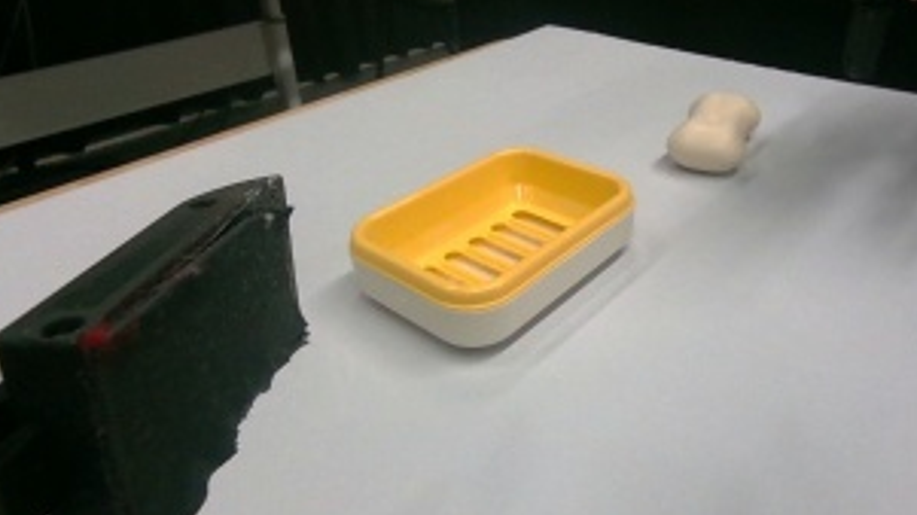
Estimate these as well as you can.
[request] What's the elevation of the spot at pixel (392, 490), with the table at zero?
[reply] About 0 millimetres
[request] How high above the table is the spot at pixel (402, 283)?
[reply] About 30 millimetres
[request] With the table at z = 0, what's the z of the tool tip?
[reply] About 137 millimetres
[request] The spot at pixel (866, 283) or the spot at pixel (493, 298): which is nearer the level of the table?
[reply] The spot at pixel (866, 283)
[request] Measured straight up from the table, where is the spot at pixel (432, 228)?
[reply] About 19 millimetres
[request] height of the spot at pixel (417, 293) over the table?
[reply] About 29 millimetres
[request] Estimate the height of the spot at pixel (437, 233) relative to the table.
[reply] About 16 millimetres
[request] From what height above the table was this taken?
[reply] About 195 millimetres
